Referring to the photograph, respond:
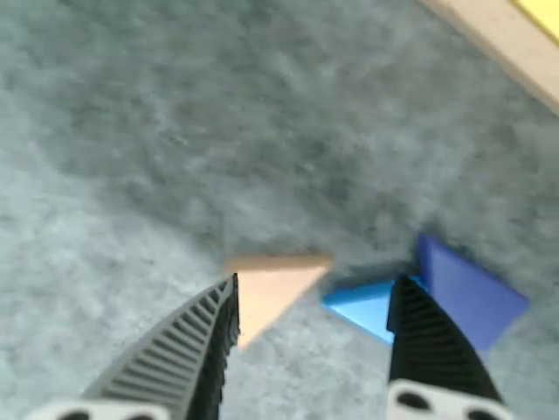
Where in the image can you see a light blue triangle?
[362,304]

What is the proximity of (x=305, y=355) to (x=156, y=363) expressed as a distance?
0.319 ft

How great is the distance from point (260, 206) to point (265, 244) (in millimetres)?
16

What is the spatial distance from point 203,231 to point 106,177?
1.42 inches

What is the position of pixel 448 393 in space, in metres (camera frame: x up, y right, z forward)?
(-0.035, 0.033, 0.074)

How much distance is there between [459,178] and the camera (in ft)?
0.450

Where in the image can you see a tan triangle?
(271,288)

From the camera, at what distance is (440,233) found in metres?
0.147

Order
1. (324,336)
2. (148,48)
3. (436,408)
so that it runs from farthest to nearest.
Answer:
(324,336)
(148,48)
(436,408)

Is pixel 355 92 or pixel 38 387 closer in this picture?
pixel 355 92

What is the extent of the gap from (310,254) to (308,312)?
26 millimetres

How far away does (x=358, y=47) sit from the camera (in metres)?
0.114

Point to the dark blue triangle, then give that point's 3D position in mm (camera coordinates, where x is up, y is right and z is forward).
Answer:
(467, 293), at (-31, 70, 143)

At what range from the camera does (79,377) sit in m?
0.165

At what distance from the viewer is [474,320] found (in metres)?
0.148

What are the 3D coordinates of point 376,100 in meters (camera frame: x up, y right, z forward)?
(0.032, 0.032, 0.121)

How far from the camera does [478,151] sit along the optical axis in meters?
0.133

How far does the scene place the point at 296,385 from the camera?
17.5 centimetres

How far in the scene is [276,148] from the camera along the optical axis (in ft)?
0.413
